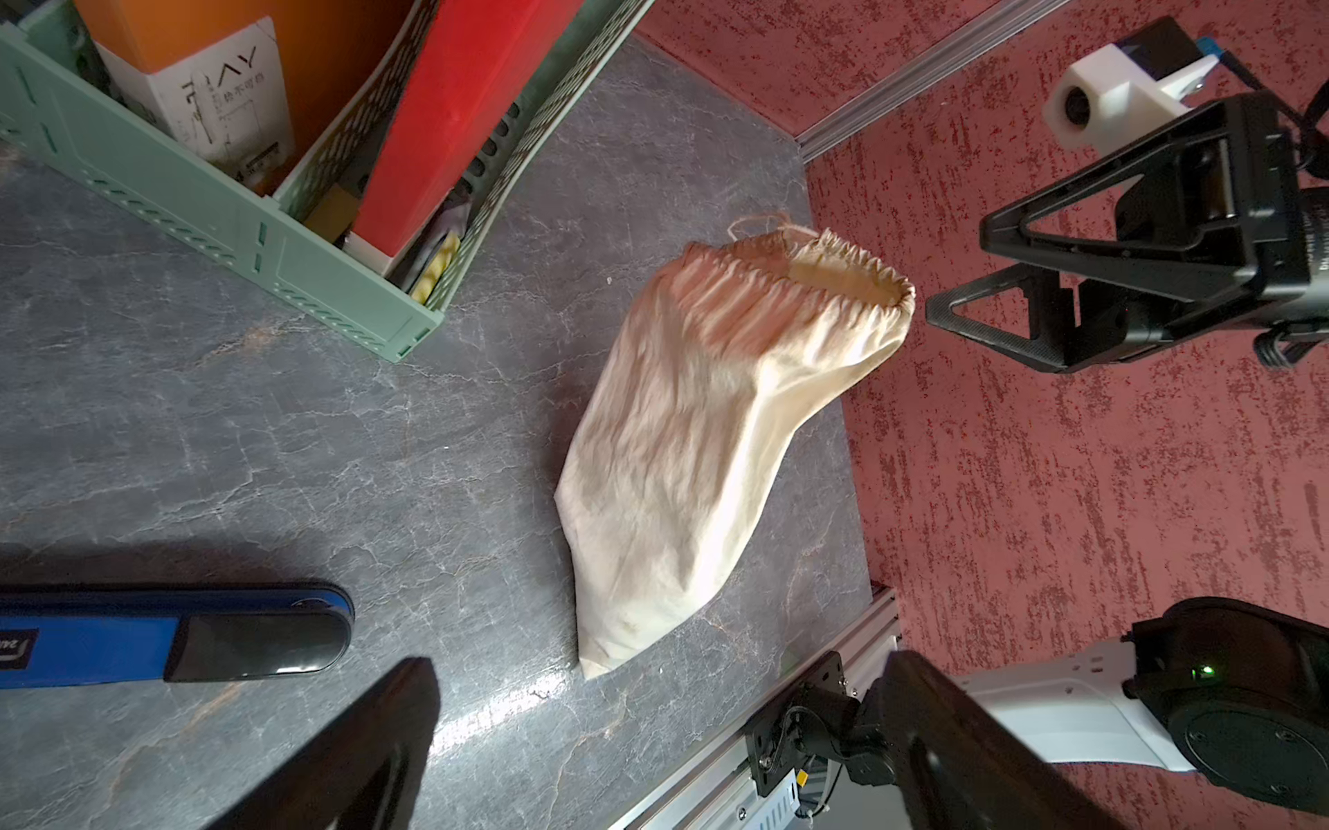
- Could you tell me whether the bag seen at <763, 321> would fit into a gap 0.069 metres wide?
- no
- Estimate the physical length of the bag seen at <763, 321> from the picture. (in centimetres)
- 26.5 centimetres
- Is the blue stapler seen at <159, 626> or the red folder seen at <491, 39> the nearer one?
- the red folder
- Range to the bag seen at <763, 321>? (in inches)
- 8.6 inches
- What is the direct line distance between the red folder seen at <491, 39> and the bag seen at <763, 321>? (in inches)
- 5.6 inches
